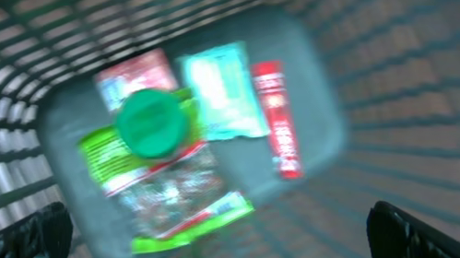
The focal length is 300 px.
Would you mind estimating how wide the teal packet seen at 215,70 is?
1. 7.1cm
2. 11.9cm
1.

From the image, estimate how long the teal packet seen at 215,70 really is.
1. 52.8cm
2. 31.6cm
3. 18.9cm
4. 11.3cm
4.

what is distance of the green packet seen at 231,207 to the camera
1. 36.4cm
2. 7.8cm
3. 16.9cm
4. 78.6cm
1.

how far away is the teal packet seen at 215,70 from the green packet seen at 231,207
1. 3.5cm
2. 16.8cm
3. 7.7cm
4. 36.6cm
2.

